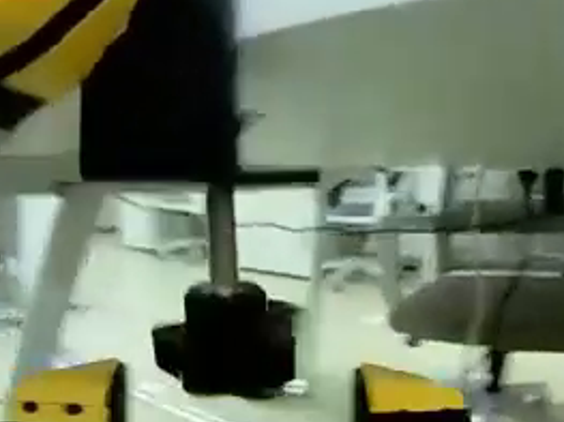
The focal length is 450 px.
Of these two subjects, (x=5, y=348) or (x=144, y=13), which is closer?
(x=144, y=13)

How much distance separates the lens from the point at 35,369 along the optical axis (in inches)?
20.64

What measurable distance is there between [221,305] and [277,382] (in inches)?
0.90

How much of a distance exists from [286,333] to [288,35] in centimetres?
6.6

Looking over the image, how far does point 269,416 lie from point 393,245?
632 mm

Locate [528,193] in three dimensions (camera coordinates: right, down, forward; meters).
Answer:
(0.355, -0.014, 0.584)

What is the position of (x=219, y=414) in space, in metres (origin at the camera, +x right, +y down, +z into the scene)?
(-0.168, 0.599, 1.220)

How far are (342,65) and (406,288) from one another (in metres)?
0.973

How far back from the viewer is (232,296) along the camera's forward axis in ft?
0.335

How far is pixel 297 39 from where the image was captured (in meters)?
0.078

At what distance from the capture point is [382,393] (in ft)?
0.303

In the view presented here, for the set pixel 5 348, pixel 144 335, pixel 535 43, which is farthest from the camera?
pixel 144 335

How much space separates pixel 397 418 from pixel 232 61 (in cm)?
7.7

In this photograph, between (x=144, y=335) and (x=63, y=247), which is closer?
(x=63, y=247)

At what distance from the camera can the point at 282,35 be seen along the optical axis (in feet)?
0.250

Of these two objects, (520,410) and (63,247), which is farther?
(520,410)

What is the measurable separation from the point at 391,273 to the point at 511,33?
0.992 m

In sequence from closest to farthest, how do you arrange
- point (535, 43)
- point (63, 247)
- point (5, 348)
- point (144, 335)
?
point (535, 43) → point (63, 247) → point (5, 348) → point (144, 335)

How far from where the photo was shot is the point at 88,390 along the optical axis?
87 millimetres

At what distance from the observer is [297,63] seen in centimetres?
9.1

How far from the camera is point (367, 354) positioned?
1.674 metres

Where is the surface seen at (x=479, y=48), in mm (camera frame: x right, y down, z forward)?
(39, -30, 77)

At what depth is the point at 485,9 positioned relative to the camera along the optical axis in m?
0.061
